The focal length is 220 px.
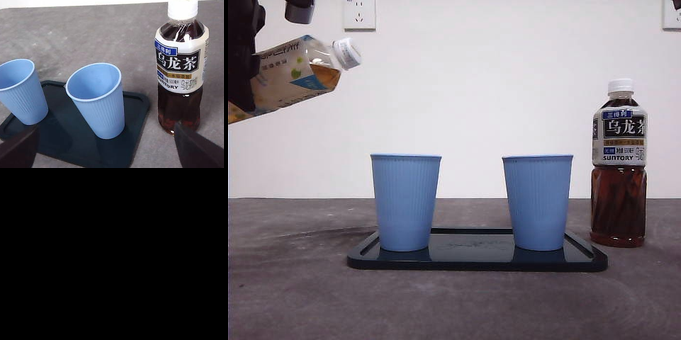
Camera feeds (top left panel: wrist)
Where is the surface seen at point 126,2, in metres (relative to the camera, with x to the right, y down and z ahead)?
(0.048, -0.276, 0.732)

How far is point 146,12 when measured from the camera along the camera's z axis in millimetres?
666

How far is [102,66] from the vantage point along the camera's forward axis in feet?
1.115

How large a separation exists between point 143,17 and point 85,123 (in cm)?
39.6

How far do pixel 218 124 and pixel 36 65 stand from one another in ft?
1.448

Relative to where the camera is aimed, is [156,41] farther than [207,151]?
Yes

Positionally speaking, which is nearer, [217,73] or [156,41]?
[156,41]

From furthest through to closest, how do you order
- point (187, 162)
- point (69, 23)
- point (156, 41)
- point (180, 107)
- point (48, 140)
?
point (69, 23) > point (48, 140) > point (180, 107) > point (156, 41) > point (187, 162)

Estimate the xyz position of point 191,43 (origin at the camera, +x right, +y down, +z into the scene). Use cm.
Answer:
(8.2, -4.2, 22.7)

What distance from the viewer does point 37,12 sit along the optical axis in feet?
2.775

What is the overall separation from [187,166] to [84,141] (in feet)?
0.902

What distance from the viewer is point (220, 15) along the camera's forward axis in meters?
0.573

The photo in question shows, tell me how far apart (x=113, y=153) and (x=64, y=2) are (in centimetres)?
64.9

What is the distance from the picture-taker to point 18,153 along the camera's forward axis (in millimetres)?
98

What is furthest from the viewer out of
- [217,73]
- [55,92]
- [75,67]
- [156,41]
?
[75,67]

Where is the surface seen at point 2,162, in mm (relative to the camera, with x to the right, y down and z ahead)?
(-43, 31, 86)

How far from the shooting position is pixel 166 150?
1.089 feet

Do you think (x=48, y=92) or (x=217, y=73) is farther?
(x=48, y=92)

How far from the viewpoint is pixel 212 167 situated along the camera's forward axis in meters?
0.087

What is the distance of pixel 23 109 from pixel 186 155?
0.330 meters

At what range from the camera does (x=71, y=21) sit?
0.725 meters

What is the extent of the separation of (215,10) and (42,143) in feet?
1.792

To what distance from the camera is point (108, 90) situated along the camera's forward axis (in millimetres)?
358
